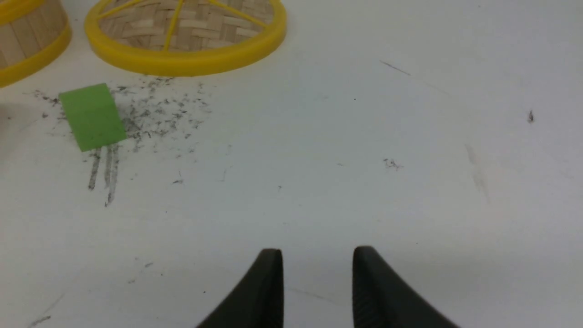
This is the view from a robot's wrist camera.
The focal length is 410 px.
Q1. distance from camera to the surface at <111, 105>?
a) 128.0 centimeters
b) 63.7 centimeters
c) 31.7 centimeters
A1. c) 31.7 centimeters

Q2. Depth reading at the surface at <539, 165>?
a) 34.0 centimeters
b) 10.6 centimeters
c) 5.9 centimeters
d) 19.0 centimeters
A2. a) 34.0 centimeters

Q3. I need to know if the surface at <104, 231> is closer than 20 centimeters to the camera.
a) Yes
b) No
A3. b) No

Q4. What is the true 3D distance from the surface at <539, 165> to the surface at <104, 231>?
a) 49.4 centimeters
b) 33.4 centimeters
A4. b) 33.4 centimeters

Q5. From the camera, how far is the surface at <483, 17>?
a) 264.7 centimeters
b) 56.3 centimeters
c) 122.1 centimeters
A5. b) 56.3 centimeters

Q6. the surface at <461, 153> or the surface at <40, 275> nearer to camera
a) the surface at <461, 153>
b) the surface at <40, 275>
A6. b) the surface at <40, 275>

Q7. Estimate how far from the lens the surface at <24, 43> is.
a) 27.5 centimeters
b) 39.2 centimeters
A7. b) 39.2 centimeters

